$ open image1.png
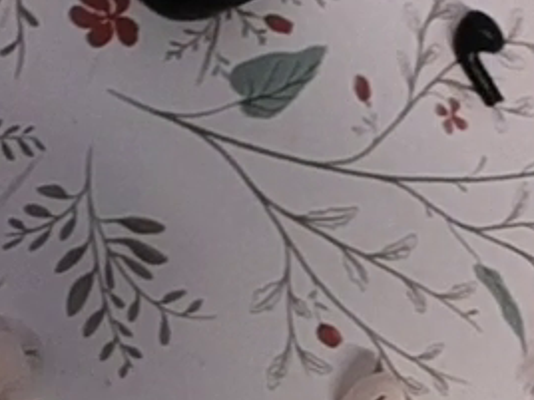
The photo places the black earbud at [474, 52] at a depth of 8 inches.
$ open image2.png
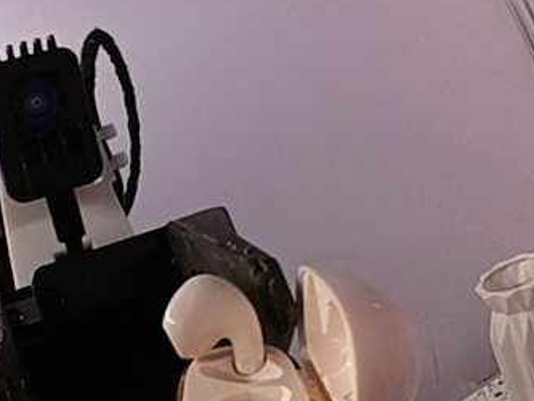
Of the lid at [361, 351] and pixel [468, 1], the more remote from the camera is pixel [468, 1].
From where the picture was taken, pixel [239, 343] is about 4 inches away.
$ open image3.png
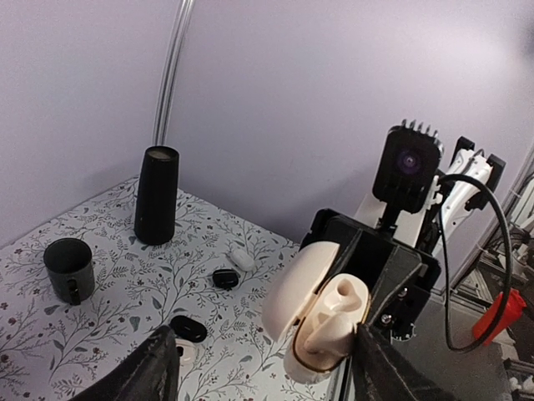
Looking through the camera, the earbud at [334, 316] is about 4 inches away.
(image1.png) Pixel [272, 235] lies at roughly 7 inches from the camera.
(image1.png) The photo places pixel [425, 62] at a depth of 8 inches.
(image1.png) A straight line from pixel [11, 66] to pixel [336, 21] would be 4 inches long.
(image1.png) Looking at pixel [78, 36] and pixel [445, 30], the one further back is pixel [445, 30].
